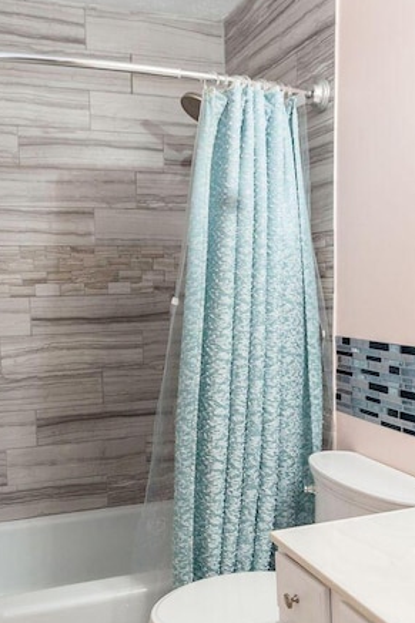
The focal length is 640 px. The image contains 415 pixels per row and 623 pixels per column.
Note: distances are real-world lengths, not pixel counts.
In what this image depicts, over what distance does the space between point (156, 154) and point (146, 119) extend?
14 cm

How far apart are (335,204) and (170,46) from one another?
1148 millimetres

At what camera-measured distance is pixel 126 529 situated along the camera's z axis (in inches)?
104

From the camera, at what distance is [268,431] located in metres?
1.92

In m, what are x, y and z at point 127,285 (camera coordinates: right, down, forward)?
(-0.34, -0.10, 2.69)

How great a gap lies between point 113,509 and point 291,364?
3.93ft

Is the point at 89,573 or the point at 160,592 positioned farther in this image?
the point at 89,573

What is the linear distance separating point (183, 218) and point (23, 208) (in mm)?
664

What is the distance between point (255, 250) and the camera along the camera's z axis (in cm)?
191

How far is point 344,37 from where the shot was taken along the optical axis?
1.99 m

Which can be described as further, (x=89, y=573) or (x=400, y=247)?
(x=89, y=573)

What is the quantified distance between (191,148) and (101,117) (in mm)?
403

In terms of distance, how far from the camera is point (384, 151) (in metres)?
1.82

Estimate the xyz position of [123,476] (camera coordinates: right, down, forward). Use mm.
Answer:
(-366, 719, 2700)

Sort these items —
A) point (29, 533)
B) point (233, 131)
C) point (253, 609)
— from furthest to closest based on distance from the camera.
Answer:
point (29, 533) → point (233, 131) → point (253, 609)

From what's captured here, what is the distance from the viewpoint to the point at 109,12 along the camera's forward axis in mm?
2620

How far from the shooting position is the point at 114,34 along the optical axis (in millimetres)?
2629

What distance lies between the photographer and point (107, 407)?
105 inches

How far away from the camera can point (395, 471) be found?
1.73 meters

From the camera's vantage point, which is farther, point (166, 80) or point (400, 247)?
point (166, 80)

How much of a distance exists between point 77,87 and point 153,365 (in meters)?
1.15

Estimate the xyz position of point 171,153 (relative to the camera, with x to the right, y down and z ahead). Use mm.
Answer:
(-155, -648, 2749)

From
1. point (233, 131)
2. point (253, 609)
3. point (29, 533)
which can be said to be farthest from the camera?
point (29, 533)
